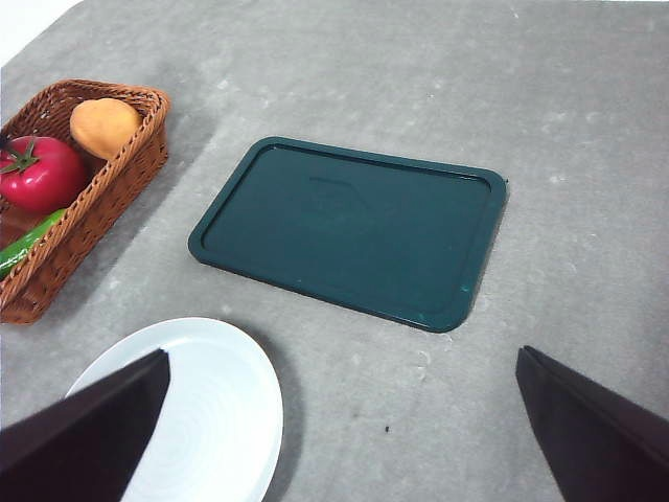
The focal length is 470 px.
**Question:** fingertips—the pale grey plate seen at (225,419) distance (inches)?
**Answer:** 10.0 inches.

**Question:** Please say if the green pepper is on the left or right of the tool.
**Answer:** Left.

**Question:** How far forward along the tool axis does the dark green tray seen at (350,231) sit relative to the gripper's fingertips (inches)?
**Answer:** 11.6 inches.

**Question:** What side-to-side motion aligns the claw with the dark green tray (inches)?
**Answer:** Right by 0.3 inches.

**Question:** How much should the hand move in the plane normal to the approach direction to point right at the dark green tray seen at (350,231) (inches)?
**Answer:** Right by 0.3 inches and down by 2.6 inches.

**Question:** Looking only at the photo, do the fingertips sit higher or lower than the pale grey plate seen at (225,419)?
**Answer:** Higher.

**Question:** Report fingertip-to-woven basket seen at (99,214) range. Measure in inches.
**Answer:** 16.4 inches.

